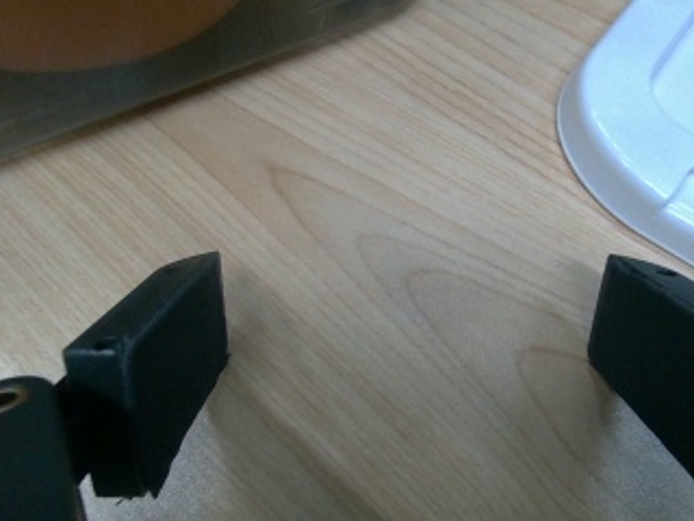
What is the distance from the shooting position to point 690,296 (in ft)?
0.229

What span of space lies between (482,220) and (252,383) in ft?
0.216

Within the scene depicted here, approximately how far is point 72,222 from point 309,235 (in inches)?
2.34

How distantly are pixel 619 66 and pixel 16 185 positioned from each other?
16.6cm

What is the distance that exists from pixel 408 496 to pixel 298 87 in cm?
11.1

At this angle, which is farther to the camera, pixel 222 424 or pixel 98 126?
pixel 98 126

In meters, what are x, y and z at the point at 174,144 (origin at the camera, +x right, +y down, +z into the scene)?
(-0.047, -0.032, 0.130)

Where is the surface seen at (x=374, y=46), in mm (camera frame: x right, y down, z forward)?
(9, -67, 147)

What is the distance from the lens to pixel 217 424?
95mm

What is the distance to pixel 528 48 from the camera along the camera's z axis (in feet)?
0.474

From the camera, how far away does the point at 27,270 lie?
11.3 cm

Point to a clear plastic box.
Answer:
(120, 74)

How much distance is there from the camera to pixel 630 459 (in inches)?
3.51

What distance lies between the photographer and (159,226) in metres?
0.118

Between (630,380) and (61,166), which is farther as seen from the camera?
(61,166)

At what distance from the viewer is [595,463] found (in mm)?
89

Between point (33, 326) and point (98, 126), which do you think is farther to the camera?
point (98, 126)

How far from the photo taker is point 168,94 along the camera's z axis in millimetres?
139
